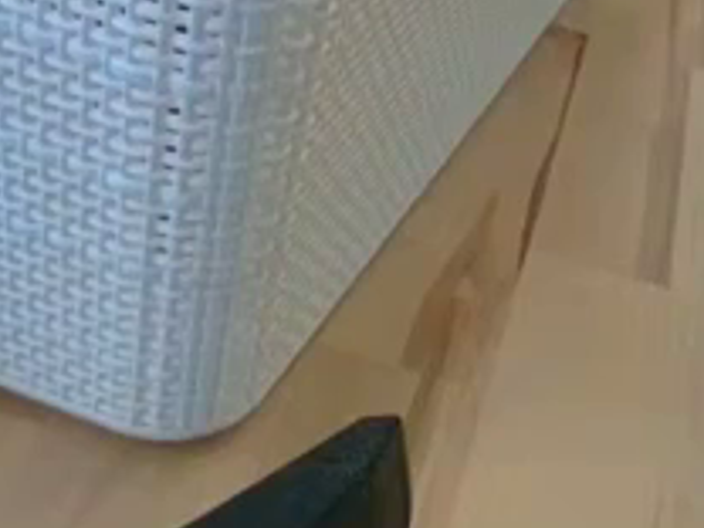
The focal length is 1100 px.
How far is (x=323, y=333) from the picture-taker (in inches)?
10.74

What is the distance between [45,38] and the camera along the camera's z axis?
18.7 centimetres

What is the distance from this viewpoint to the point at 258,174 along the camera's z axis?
202 mm

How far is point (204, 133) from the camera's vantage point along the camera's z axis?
0.627ft

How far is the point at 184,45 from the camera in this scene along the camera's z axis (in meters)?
0.18
